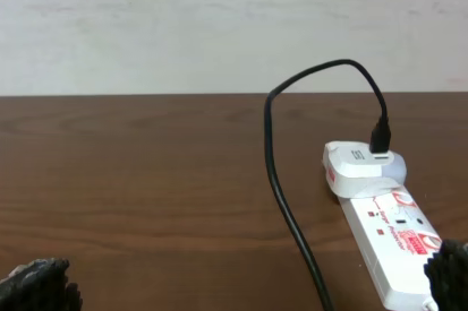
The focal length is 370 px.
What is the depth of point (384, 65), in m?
0.593
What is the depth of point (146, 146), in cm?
47.5
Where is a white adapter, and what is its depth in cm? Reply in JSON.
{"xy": [394, 234], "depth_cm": 30.3}
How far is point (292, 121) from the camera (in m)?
0.533
